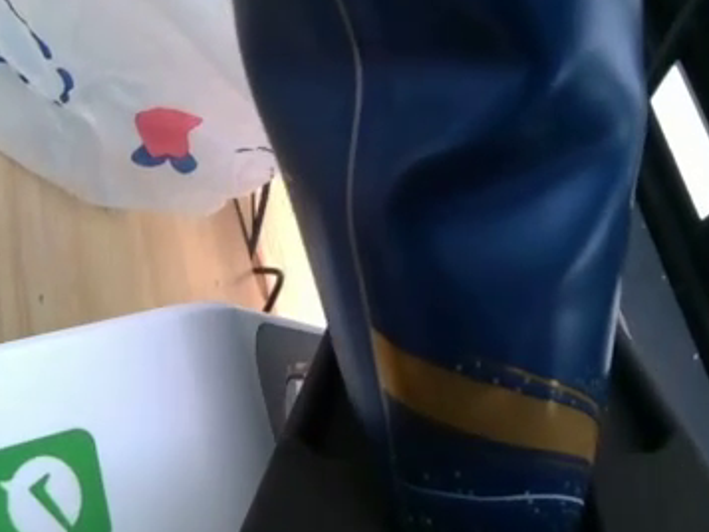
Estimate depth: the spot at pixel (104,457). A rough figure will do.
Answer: 0.10 metres
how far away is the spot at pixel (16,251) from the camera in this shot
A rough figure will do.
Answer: 0.18 metres
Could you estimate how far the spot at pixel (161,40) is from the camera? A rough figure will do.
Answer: 0.14 metres
